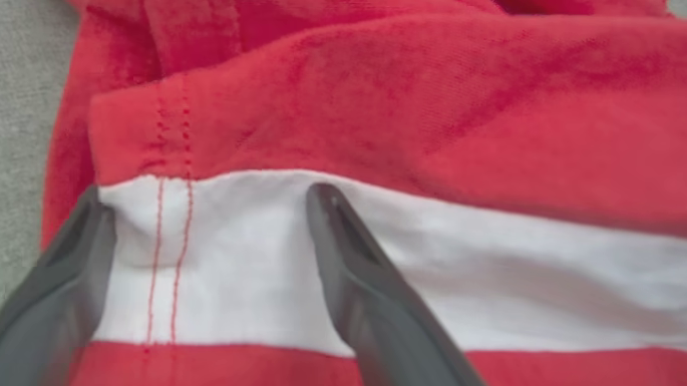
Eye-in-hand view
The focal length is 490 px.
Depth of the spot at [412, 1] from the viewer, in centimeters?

11.1 centimeters.

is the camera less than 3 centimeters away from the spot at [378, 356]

No.

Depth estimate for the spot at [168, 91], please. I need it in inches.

3.8 inches.

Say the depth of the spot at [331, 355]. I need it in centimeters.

11.0 centimeters.

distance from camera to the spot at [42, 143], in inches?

4.6 inches.

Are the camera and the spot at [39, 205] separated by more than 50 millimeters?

Yes.

